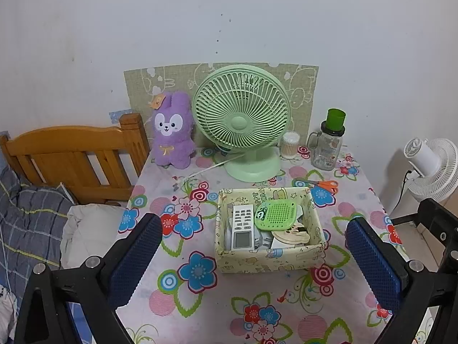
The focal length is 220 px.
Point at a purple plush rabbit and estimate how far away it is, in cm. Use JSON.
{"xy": [173, 130], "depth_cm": 60.1}
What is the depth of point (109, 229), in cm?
50.8
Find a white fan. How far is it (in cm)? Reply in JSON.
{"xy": [434, 168], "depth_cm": 64.7}
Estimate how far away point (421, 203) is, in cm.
12.1
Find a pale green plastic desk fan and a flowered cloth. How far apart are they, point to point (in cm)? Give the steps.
Pale green plastic desk fan: pixel (241, 123), depth ≈ 45.8 cm
Flowered cloth: pixel (214, 304), depth ≈ 34.3 cm
Offset across the image ≈ 34.9 cm
Depth offset = 45.8 − 34.3 = 11.5 cm
Straight-line distance = √(offset across the image² + depth offset²) = √(34.9² + 11.5²) = 36.7 cm
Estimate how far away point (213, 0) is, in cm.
47.8
